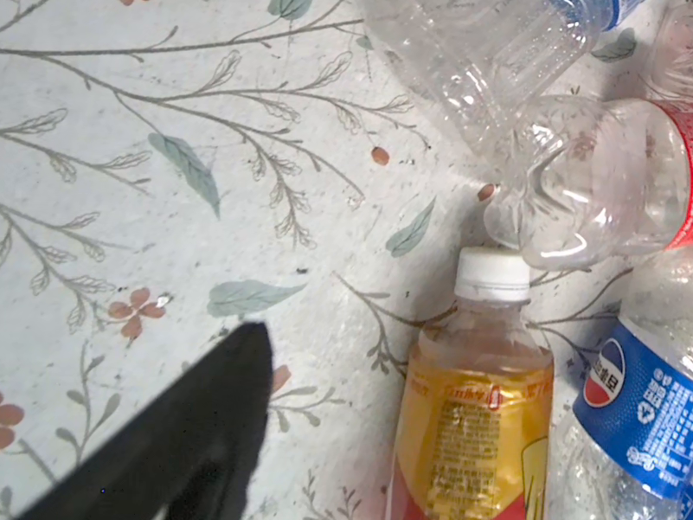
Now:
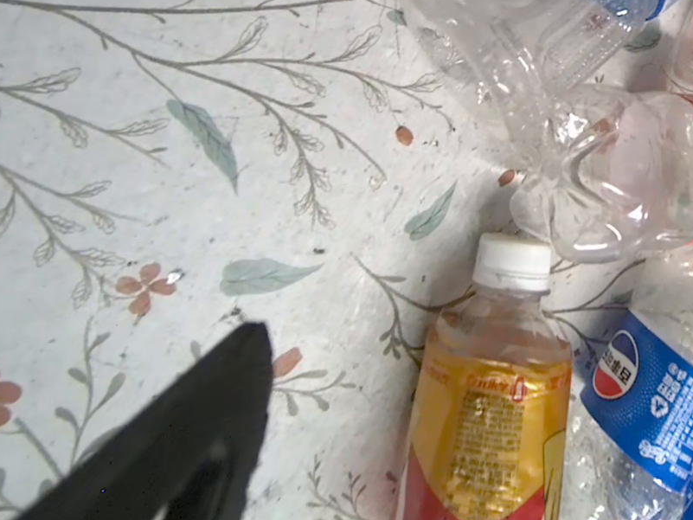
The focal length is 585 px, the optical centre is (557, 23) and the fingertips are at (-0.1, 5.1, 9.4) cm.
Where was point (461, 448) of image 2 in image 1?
[440, 457]
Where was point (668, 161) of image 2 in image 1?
[635, 166]
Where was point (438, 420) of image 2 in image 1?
[419, 431]
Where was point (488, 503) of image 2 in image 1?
[467, 511]
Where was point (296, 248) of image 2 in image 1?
[279, 269]
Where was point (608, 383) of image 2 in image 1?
[597, 392]
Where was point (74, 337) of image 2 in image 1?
[71, 360]
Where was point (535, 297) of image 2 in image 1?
[515, 307]
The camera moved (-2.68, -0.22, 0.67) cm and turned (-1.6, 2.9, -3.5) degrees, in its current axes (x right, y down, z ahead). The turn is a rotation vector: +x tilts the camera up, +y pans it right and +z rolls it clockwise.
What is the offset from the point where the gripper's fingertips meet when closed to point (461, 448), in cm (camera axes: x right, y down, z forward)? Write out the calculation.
Same point in image 1: (440, 457)
Lens distortion: small
Without the rotation = (440, 457) rotated by (1.6, -2.9, 3.5) degrees = (386, 429)
Disparity in x = 386 - 461 = -75 px
Pixels from centre = 386 - 557 = -171 px
Depth = (focal length * move right - pixels from centre * move ahead) / disparity = (585 * (-2.68) - (-171) * 0.67) / (-75) = (-1567.8 - (-114.57)) / (-75) = -1453.23 / (-75) = 19.4 cm
Right of the camera: about -3.2 cm
Down from the camera: about 13.2 cm
From the fingertips = (right, down, depth) - fingertips = (-3.2, 13.2, 19.4) - (-0.1, 5.1, 9.4) = (-3.1, 8.1, 10.0) cm
Between the fingers? no
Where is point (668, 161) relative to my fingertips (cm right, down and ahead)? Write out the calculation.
Same point in image 1: (635, 166)
Lens distortion: small
Without the rotation = (635, 166) rotated by (1.6, -2.9, 3.5) degrees = (596, 152)
Disparity in x = 596 - 668 = -72 px
Pixels from centre = 596 - 557 = 39 px
Depth = (focal length * move right - pixels from centre * move ahead) / disparity = (585 * (-2.68) - 39 * 0.67) / (-72) = (-1567.8 - 26.13) / (-72) = -1593.93 / (-72) = 22.1 cm
Right of the camera: about 4.2 cm
Down from the camera: about 4.9 cm
From the fingertips = (right, down, depth) - fingertips = (4.2, 4.9, 22.1) - (-0.1, 5.1, 9.4) = (4.3, -0.2, 12.7) cm
Between the fingers? no
